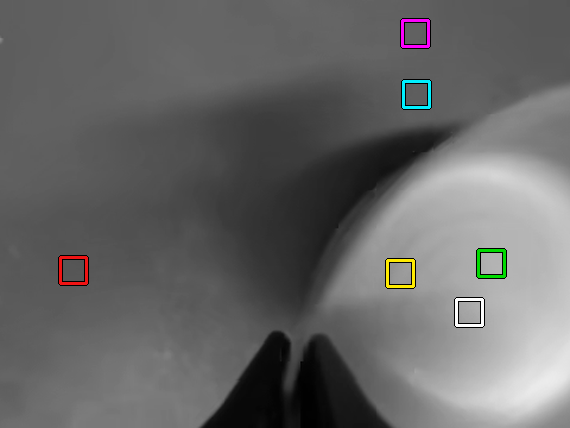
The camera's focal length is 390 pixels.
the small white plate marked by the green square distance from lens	12.0 cm
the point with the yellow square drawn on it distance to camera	12.1 cm
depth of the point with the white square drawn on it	12.2 cm
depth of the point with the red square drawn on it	13.4 cm
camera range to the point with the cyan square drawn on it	12.4 cm
